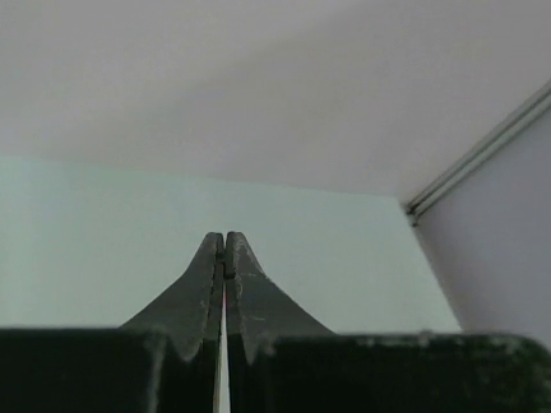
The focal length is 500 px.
[request] what depth is the surface at (168,205) at
[reply] 75 centimetres
[request] From the camera's point of view, which is nearer: the surface at (464,55) or the surface at (114,101)?
[reply] The surface at (114,101)
[request] depth of the surface at (158,302)
[reply] 9 centimetres
[request] Tell me the distance from the camera to the surface at (212,111).
[reply] 70 centimetres
